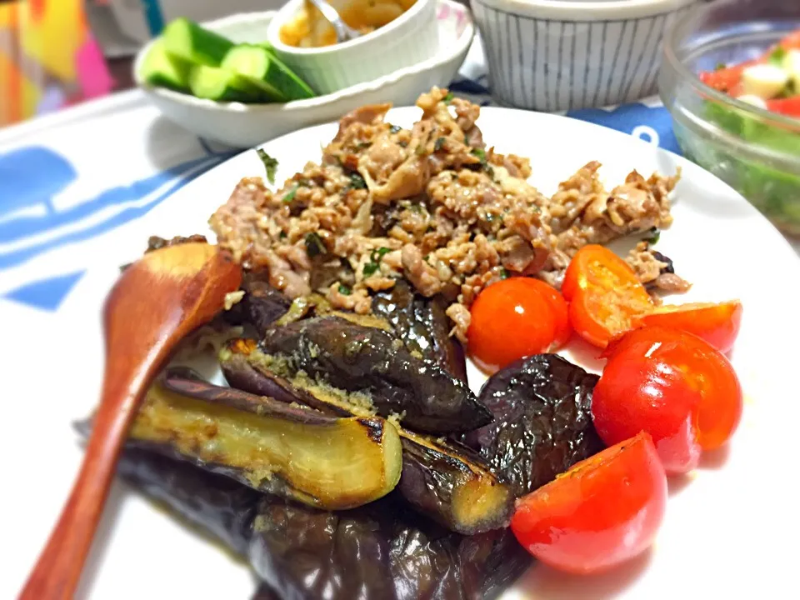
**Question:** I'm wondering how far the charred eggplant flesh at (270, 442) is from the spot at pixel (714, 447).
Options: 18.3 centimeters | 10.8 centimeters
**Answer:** 10.8 centimeters

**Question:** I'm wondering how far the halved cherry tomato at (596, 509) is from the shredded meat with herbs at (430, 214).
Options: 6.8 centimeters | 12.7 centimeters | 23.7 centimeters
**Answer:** 12.7 centimeters

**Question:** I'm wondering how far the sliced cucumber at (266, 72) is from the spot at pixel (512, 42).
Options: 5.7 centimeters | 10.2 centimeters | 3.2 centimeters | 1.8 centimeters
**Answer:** 10.2 centimeters

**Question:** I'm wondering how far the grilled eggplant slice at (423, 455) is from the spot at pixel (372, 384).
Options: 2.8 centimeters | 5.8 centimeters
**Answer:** 2.8 centimeters

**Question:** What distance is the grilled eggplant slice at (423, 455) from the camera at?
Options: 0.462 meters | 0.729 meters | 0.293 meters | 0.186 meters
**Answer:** 0.186 meters

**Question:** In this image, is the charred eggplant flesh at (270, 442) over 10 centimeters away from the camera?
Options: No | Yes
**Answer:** Yes

